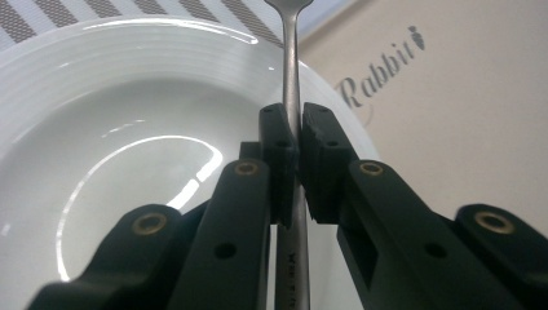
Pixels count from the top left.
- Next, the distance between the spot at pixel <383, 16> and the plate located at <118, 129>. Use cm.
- 19.2 centimeters.
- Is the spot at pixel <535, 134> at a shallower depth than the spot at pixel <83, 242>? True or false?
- False.
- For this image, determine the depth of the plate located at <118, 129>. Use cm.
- 14.2 centimeters.
